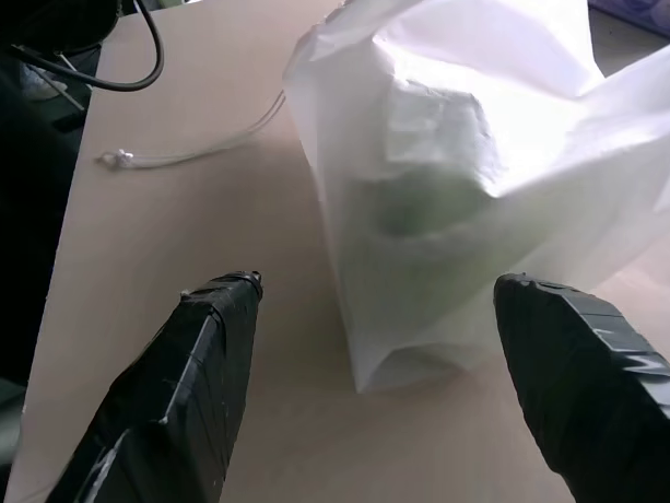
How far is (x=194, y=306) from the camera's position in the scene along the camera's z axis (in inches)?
2.94

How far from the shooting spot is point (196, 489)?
6.2 cm

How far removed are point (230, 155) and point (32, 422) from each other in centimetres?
20.5

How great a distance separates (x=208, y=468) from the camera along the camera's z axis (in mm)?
65

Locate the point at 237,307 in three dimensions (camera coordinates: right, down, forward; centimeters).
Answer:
(-1.9, 1.1, 8.4)

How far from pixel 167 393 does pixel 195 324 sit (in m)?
0.014

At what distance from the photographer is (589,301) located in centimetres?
7.5

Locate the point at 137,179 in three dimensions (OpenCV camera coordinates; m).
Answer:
(-0.147, -0.053, 0.318)

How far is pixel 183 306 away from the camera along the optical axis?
2.95 inches

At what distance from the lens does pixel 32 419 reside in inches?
7.91

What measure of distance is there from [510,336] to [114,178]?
0.319m

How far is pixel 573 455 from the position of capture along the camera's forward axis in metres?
0.067

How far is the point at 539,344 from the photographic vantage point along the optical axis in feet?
0.256

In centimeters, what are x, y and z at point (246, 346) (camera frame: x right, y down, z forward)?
(-1.9, 2.0, 9.0)

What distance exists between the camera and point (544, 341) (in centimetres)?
7.7
